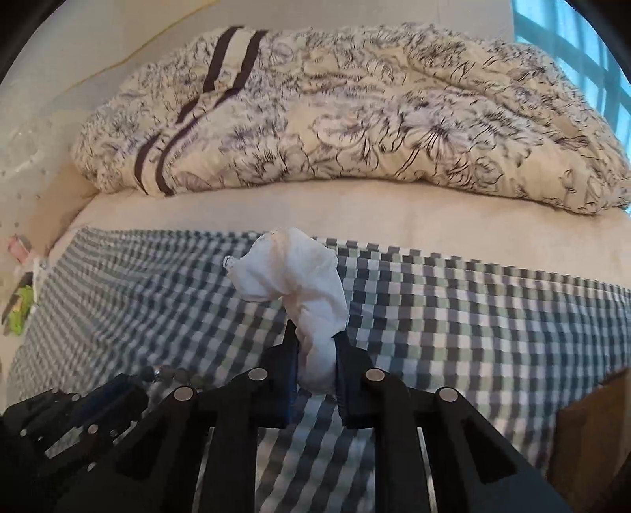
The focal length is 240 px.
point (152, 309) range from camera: 22 cm
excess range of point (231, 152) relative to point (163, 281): 7 cm
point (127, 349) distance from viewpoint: 18 cm
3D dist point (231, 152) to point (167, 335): 26 cm
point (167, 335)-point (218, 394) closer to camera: point (218, 394)
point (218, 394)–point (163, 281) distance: 22 cm
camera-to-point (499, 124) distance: 21 cm
